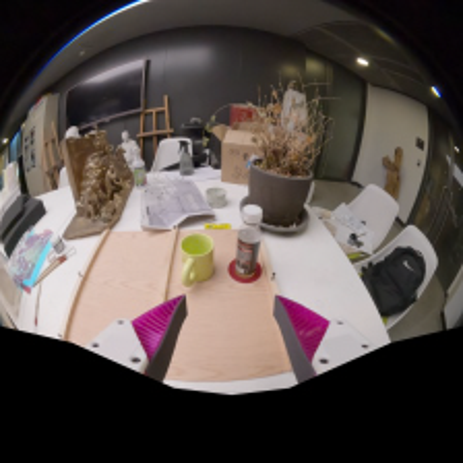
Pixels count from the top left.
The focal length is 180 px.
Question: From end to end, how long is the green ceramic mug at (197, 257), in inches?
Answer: approx. 4.6in

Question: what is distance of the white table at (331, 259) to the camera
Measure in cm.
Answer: approx. 52.6cm

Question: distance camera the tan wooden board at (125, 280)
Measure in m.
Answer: approx. 0.412m

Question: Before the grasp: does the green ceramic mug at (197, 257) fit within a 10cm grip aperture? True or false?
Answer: true

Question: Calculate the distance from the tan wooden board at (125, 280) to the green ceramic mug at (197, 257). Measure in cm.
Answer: approx. 23.0cm

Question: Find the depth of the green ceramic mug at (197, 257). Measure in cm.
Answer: approx. 38.1cm

